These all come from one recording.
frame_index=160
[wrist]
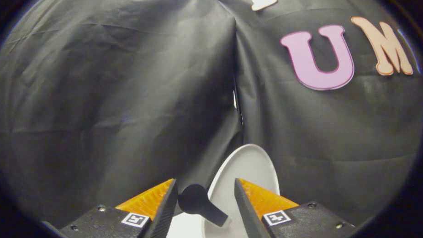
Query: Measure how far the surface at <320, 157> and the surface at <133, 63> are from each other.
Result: about 26.9 in
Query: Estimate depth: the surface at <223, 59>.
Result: about 20.7 in
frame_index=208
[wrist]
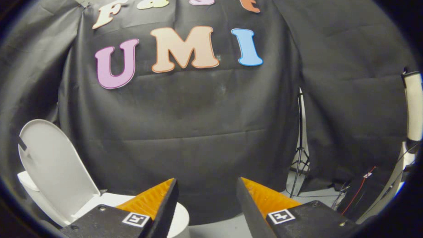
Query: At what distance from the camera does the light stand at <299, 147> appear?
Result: about 32.6 in
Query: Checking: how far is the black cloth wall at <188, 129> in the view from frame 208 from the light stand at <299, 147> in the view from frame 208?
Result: about 28.8 in
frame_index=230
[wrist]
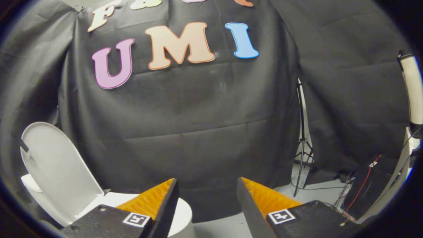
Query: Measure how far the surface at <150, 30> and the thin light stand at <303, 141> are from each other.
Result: about 47.4 in
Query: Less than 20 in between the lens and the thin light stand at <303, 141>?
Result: no
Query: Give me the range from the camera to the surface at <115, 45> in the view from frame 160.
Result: about 12.8 in
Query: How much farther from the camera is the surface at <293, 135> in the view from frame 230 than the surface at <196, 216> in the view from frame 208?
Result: 7.1 in
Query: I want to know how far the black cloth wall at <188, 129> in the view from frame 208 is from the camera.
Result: about 25.0 in
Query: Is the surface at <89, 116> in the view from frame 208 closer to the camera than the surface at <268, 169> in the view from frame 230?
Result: yes
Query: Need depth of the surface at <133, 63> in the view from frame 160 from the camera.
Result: about 14.0 in
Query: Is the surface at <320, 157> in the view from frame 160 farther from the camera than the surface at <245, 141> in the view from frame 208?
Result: no
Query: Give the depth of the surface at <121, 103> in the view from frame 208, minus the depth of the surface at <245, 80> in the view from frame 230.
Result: -4.1 in
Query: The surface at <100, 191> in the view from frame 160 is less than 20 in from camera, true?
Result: yes
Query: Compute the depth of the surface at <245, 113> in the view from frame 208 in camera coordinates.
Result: about 26.9 in
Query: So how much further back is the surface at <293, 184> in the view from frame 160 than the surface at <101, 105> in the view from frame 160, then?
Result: about 5.6 in
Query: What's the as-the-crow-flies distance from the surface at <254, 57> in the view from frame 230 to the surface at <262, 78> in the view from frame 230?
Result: about 5.6 in
